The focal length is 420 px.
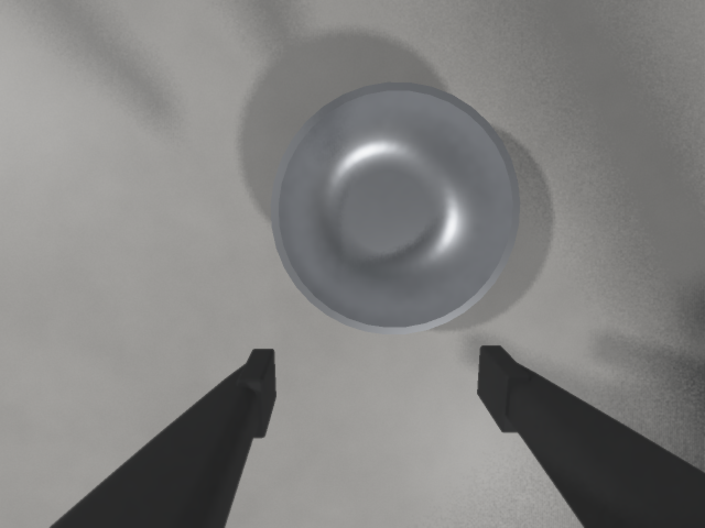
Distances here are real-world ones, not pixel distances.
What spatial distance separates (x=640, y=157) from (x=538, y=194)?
5.1cm

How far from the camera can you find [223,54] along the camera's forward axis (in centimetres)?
17.9

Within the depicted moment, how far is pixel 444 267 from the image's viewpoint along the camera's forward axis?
18.7cm

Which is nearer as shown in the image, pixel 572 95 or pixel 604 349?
pixel 572 95

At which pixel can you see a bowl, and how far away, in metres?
(394, 208), 0.189 metres

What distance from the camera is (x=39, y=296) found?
19.1 cm

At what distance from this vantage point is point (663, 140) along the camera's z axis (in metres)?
0.20

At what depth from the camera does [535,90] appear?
0.617 feet

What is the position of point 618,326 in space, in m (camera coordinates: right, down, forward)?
(0.133, 0.031, 0.208)

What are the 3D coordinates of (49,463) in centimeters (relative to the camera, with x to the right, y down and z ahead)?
(-14.9, 9.8, 20.4)

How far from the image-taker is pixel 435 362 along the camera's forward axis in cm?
20.6

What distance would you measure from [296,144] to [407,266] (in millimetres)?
75

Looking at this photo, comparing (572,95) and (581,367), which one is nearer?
(572,95)

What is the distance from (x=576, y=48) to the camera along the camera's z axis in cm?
18.6

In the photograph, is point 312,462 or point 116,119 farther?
point 312,462

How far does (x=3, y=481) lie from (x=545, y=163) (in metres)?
0.30

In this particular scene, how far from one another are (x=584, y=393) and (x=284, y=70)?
214mm

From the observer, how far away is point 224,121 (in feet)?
0.60
